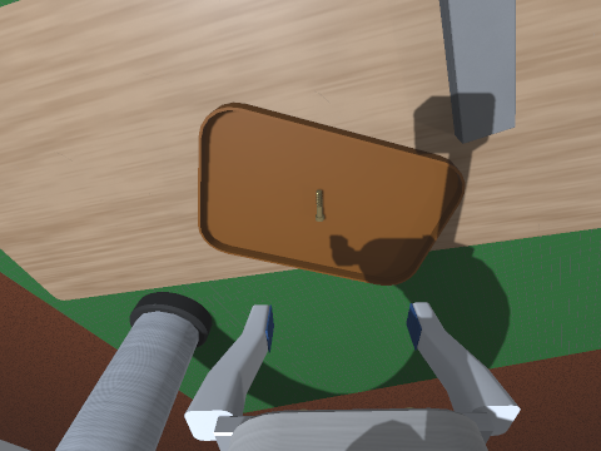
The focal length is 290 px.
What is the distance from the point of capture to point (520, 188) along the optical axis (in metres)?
0.230

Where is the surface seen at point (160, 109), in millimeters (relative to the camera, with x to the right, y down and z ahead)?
(-101, -85, 222)

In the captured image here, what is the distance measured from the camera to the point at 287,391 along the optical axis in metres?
0.468

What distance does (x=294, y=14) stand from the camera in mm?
179

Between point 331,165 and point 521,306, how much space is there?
27.1 cm

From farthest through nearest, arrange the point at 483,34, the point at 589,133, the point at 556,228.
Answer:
the point at 556,228
the point at 589,133
the point at 483,34

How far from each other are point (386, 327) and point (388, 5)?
317mm

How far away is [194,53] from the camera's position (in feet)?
0.649

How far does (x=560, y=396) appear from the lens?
1.955 metres

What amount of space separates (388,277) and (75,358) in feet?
8.508

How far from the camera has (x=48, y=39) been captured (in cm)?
20.2

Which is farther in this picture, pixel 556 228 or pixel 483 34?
pixel 556 228

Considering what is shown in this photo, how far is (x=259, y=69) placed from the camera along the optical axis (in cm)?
19.9

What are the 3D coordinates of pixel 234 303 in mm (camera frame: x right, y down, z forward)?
(-75, 91, 348)

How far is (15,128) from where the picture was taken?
242 mm
